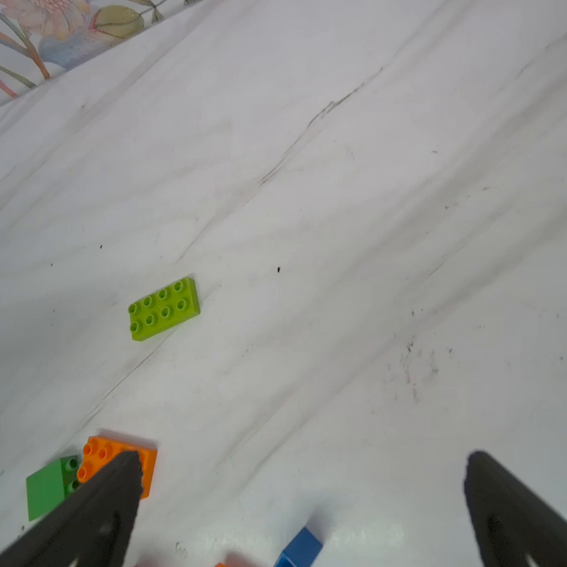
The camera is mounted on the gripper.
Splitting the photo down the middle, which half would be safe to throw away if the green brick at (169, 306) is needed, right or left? right
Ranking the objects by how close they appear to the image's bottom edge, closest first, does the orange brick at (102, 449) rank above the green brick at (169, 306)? yes
